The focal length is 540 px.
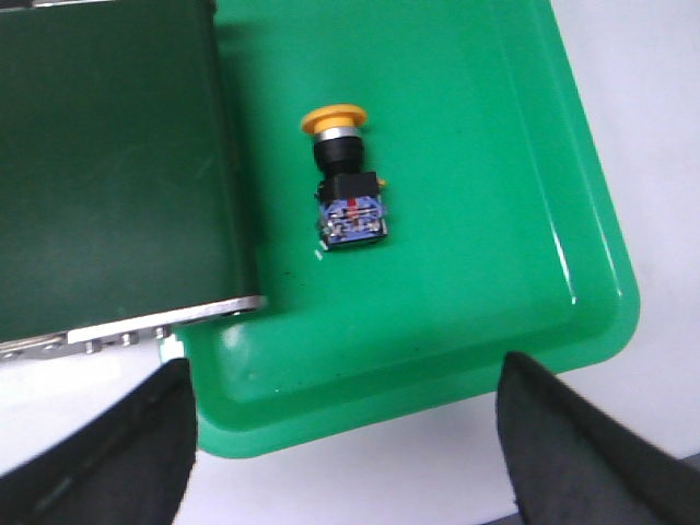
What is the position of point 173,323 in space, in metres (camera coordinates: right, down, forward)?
(-0.074, 0.031, 0.232)

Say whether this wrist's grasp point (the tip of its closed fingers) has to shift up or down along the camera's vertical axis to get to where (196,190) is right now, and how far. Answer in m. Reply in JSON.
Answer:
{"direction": "up", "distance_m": 0.059}

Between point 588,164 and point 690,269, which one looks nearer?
point 588,164

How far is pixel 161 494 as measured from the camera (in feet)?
0.307

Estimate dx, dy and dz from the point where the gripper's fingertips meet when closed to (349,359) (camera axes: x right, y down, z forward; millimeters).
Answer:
(-1, 30, 188)

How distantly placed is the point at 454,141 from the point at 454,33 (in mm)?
78

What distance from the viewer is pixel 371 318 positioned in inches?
12.28

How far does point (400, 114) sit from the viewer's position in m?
0.345

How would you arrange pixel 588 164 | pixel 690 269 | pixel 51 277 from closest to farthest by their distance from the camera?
pixel 51 277
pixel 588 164
pixel 690 269

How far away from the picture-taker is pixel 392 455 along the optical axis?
0.971ft

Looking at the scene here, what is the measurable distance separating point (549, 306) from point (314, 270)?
14.6 centimetres

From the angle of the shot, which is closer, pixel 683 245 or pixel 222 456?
pixel 222 456

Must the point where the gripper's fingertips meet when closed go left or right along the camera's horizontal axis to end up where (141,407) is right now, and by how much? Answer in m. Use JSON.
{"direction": "left", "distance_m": 0.036}

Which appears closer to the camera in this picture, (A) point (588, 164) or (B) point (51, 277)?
(B) point (51, 277)

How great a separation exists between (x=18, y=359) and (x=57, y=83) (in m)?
0.142

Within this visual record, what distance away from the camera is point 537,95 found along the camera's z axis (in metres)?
0.344

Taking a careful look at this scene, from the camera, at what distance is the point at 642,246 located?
0.347 m

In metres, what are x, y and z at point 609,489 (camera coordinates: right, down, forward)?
(0.035, 0.031, 0.071)

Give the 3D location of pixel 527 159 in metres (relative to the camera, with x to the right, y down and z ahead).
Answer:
(0.118, -0.059, 0.352)

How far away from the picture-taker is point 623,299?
309 mm

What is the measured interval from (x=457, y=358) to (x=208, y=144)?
176 millimetres

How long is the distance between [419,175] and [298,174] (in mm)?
76

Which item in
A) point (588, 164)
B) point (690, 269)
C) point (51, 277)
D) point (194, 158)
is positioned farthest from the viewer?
point (690, 269)

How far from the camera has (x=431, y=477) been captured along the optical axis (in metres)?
0.297

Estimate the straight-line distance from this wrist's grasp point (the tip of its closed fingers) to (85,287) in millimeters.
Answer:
159

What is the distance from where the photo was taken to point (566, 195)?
13.12 inches

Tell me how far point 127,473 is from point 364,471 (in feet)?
0.763
